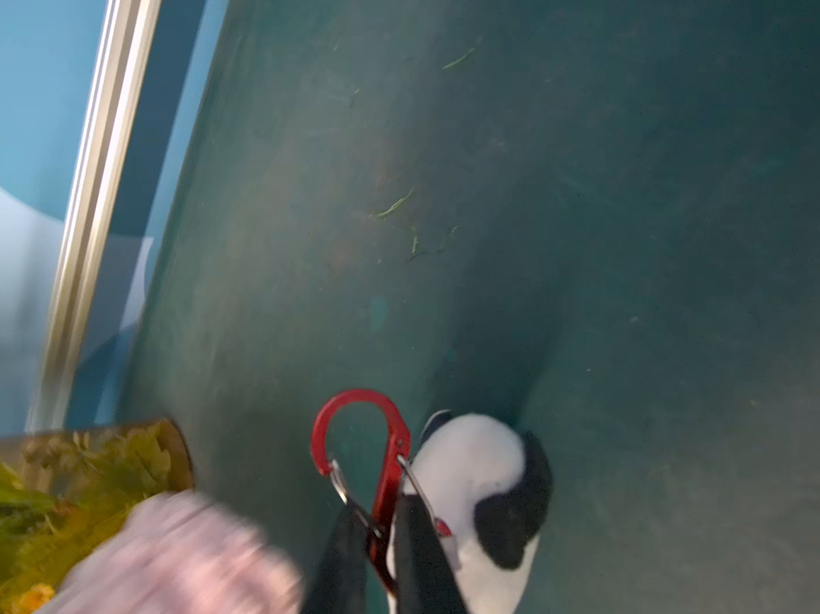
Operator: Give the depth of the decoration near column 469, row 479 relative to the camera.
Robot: approx. 6.6 inches
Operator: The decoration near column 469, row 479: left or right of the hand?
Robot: right
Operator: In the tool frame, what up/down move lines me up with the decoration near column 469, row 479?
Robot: down 1.9 inches
